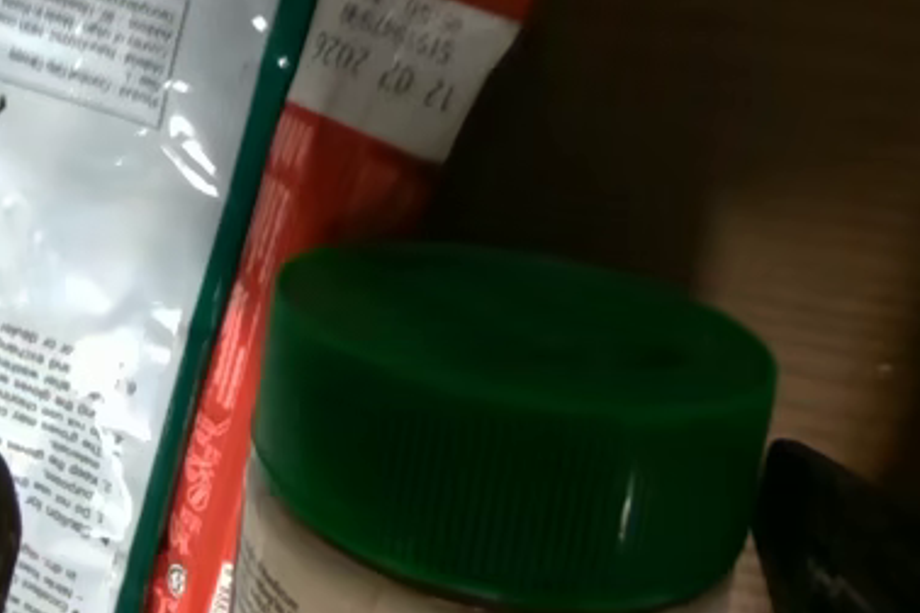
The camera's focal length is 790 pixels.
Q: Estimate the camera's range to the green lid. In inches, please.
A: 3.1in
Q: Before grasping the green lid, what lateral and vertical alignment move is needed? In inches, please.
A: right by 0.6in, up by 0.9in
